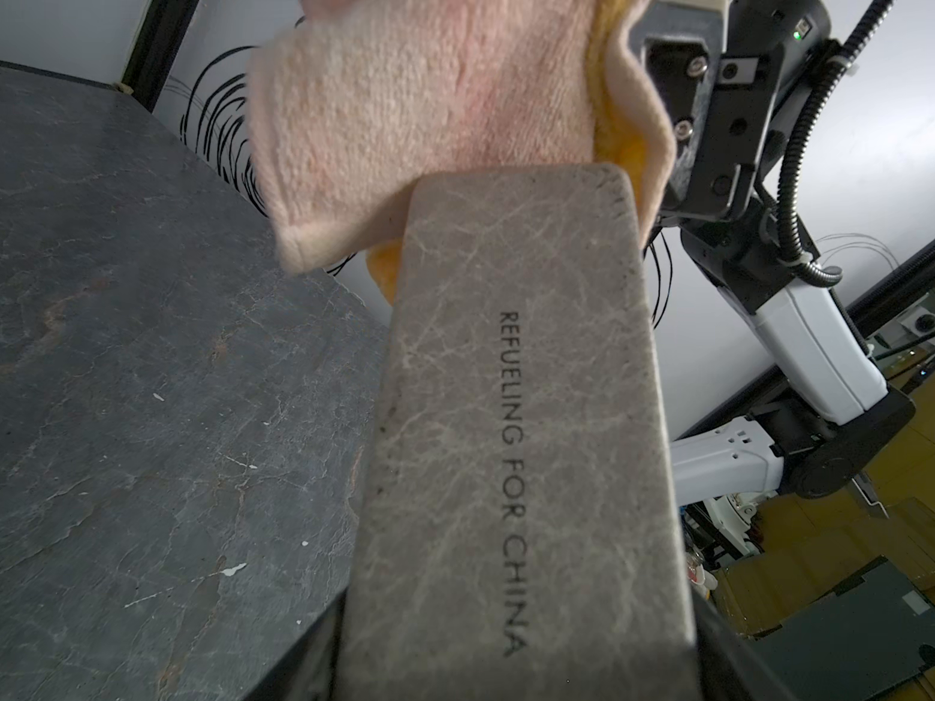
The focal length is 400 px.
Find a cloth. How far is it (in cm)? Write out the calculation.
Position in the image: (397, 91)
Opposite edges: (253, 150), (674, 150)
Apparent size = 674 - 253 = 421 px
Real size ≈ 11.2 cm
Depth = focal length · real size / apparent size = 400 · 11.2 / 421 = 10.6 cm
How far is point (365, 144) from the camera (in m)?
0.103
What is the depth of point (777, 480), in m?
0.404
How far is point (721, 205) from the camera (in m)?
0.173
